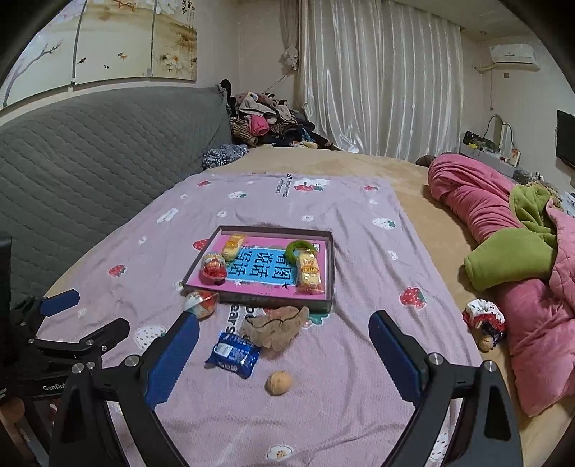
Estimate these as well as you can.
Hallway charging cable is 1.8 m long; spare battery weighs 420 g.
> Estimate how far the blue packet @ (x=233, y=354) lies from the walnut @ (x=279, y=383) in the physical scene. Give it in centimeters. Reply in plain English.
Estimated: 8.3 centimetres.
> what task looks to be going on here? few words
Sorting small items into a tray
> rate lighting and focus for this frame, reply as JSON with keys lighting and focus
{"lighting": "bright and even", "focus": "mostly sharp"}
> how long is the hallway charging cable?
The hallway charging cable is 1.8 m long.
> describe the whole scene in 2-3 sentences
A bedroom is seen from above a bed with a pale patterned sheet, with black gripper parts along the bottom and left edges. A dark-rimmed tray with colourful small items sits near the middle, and a few more loose items lie around it. Behind are a grey headboard, a pile of clothes, light curtains and a wall-mounted air conditioner.
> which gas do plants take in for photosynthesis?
Plants take in carbon dioxide for photosynthesis.
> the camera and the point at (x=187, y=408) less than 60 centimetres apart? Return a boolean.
true
